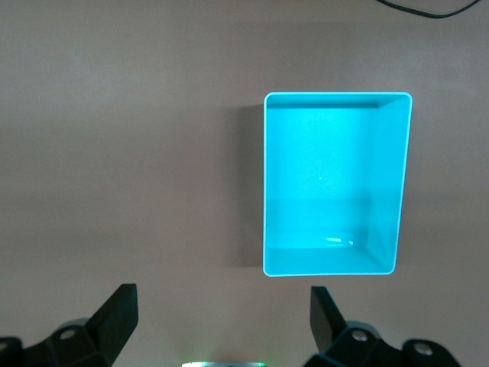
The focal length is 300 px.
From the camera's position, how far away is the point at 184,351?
0.669 m

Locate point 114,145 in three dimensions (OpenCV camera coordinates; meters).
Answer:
(-0.256, -0.078, 0.574)

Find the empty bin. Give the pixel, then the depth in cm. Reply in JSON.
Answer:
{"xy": [268, 183], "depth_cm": 59.5}

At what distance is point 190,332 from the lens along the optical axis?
2.162ft

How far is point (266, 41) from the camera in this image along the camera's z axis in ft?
1.777

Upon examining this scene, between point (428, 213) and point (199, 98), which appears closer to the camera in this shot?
point (199, 98)

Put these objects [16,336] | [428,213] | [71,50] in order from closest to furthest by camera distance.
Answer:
1. [71,50]
2. [428,213]
3. [16,336]

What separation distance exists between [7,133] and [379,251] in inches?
30.09

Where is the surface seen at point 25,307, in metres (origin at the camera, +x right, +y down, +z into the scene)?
(-0.483, 0.269, 0.641)

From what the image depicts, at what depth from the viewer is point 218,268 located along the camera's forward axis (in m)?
0.629

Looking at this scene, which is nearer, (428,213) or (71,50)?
(71,50)

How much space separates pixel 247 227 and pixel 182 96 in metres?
0.289

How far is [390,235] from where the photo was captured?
0.558 metres

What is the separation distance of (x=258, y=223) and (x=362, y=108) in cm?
30.5

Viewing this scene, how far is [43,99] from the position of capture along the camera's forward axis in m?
0.556

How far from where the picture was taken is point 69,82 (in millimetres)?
550

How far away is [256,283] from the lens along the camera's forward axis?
638 millimetres

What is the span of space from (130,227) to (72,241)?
0.414ft
